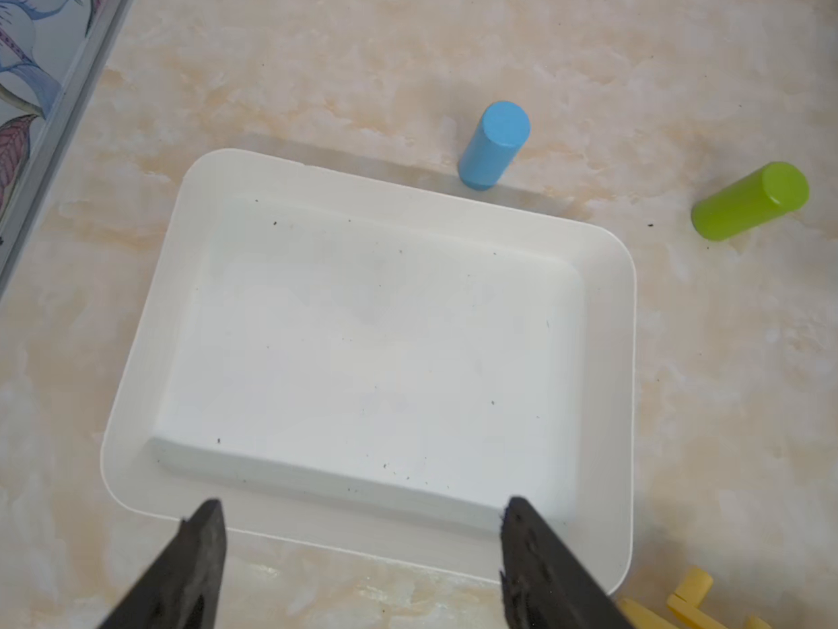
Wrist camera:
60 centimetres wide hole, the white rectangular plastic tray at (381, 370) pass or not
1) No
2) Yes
2)
